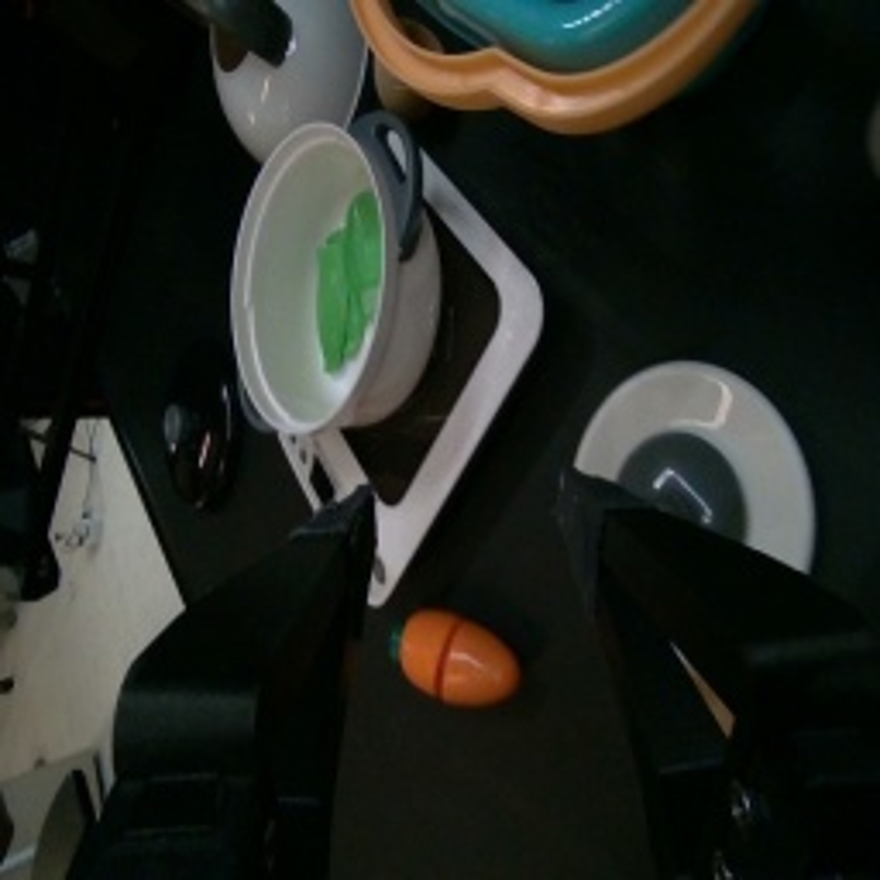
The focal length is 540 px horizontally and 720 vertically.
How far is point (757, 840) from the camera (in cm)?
7.0
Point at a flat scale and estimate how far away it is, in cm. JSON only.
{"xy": [458, 372], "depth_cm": 27.6}
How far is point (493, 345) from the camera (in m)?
0.264
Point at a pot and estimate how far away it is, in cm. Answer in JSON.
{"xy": [287, 304], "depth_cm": 31.9}
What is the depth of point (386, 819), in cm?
33.1
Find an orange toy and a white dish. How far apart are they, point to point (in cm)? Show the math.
Orange toy: pixel (458, 654), depth ≈ 27.5 cm
White dish: pixel (699, 465), depth ≈ 23.0 cm
Gap in the image plane ≈ 12.6 cm
Depth gap = 27.5 - 23.0 = 4.5 cm
Straight-line distance = sqrt(gap in the image plane^2 + depth gap^2) = sqrt(12.6^2 + 4.5^2) = 13.4 cm
